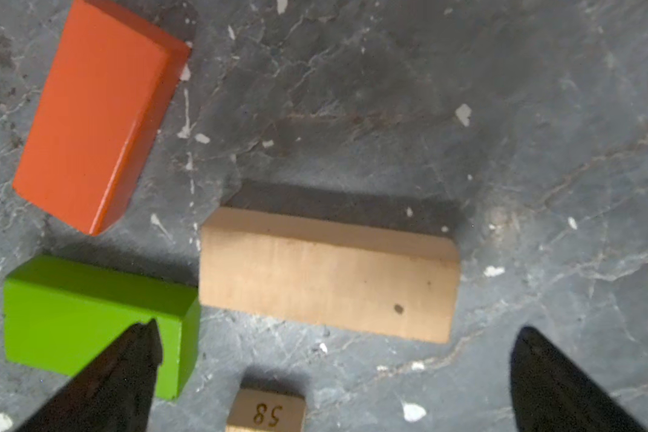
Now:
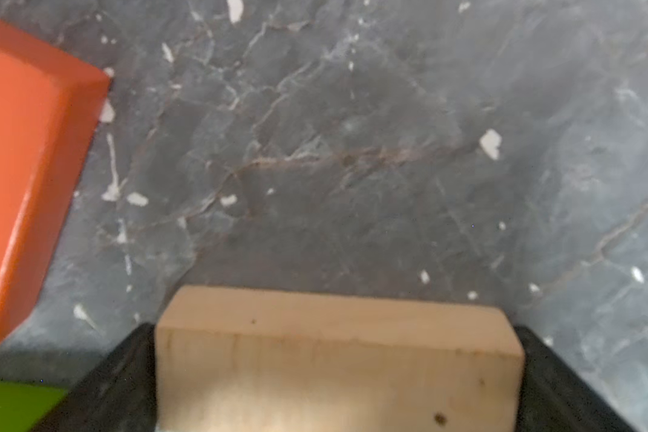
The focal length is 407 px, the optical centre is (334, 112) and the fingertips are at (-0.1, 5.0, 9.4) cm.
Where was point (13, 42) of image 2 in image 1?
[131, 20]
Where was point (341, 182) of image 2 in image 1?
[351, 136]
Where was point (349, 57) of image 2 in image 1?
[361, 44]
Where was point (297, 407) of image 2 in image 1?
[297, 293]
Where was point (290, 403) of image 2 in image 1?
[292, 290]
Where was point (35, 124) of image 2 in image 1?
[143, 78]
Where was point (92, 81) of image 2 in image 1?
[179, 50]
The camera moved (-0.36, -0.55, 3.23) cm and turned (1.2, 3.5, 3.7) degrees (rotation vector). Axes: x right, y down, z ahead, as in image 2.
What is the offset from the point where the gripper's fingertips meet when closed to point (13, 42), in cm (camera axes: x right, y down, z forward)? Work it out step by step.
Same point in image 1: (131, 20)
Lens distortion: small
With the camera's turn undone = (131, 20) rotated by (-1.2, -3.5, -3.7) degrees = (94, 40)
Parallax in x = 94 - 13 = 81 px
Pixels from centre = 94 - 334 = -240 px
Depth = (focal length * move right - pixels from centre * move ahead) / parallax = (407 * (-0.36) - (-240) * 3.23) / 81 = (-146.52 - (-775.2)) / 81 = 628.68 / 81 = 7.8 cm
Right of the camera = (x - centre x) * depth / focal length = (13 - 334) * 7.8 / 407 = -6.2 cm
Down from the camera = (y - centre y) * depth / focal length = (42 - 112) * 7.8 / 407 = -1.3 cm
From the fingertips = (right, down, depth) - fingertips = (-6.2, -1.3, 7.8) - (-0.1, 5.0, 9.4) = (-6.1, -6.3, -1.6) cm
Between the fingers? no
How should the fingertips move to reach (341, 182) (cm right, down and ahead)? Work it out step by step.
Same point in image 1: (351, 136)
Lens distortion: small
With the camera's turn undone = (351, 136) rotated by (-1.2, -3.5, -3.7) degrees = (328, 144)
Parallax in y = 144 - 182 = -38 px
Pixels from centre = 144 - 112 = 32 px
Depth = (focal length * move down - pixels from centre * move ahead) / parallax = (407 * (-0.55) - 32 * 3.23) / (-38) = (-223.85 - 103.36) / (-38) = -327.21 / (-38) = 8.6 cm
Right of the camera = (x - centre x) * depth / focal length = (341 - 334) * 8.6 / 407 = 0.1 cm
Down from the camera = (y - centre y) * depth / focal length = (182 - 112) * 8.6 / 407 = 1.5 cm
From the fingertips = (right, down, depth) - fingertips = (0.1, 1.5, 8.6) - (-0.1, 5.0, 9.4) = (0.2, -3.5, -0.8) cm
Between the fingers? no
